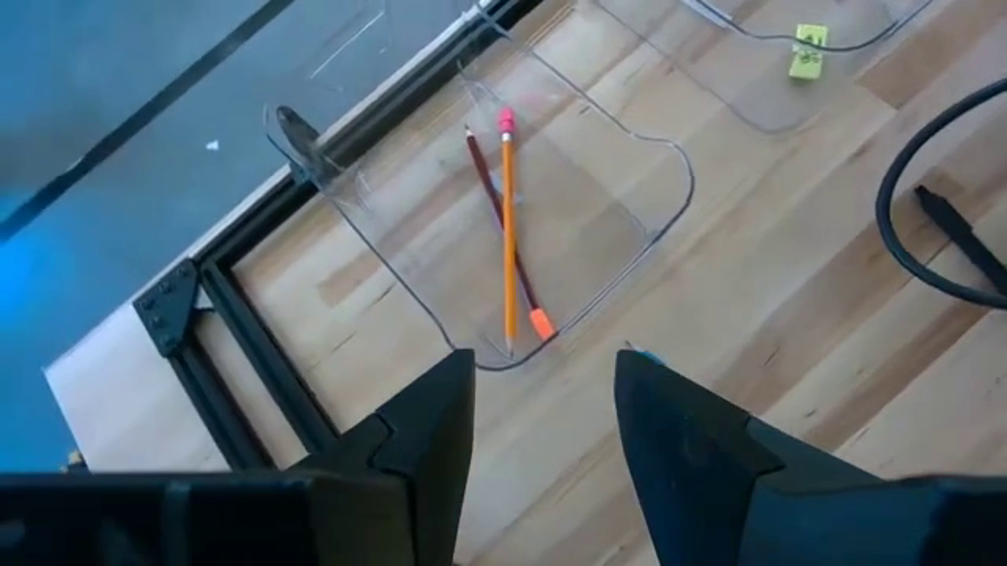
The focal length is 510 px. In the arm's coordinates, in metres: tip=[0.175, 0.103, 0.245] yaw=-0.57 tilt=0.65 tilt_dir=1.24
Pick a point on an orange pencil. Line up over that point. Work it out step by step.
Orange pencil: pixel (510, 236)
Where the gripper would land: (591, 416)
Gap right in the picture ≈ -0.054 m
Gap up in the picture ≈ 0.135 m
Picture right, in the arm's axes = (cos(yaw), sin(yaw)) = (cos(-0.57), sin(-0.57)) = (0.842, -0.540)
Picture up, in the arm's axes = (-sin(yaw), cos(yaw)) = (0.540, 0.842)
Move = gap right * picture right + gap up * picture up = -0.054 * (0.842, -0.540) + 0.135 * (0.540, 0.842) = (0.027, 0.143) m
New position = tip + move = (0.175, 0.103) + (0.027, 0.143) = (0.202, 0.246) m
Distance to move = sqrt(0.027^2 + 0.143^2) = 0.146 m
Lined up before moving (within 0.02 m)? 0.146 >= 0.02, so no
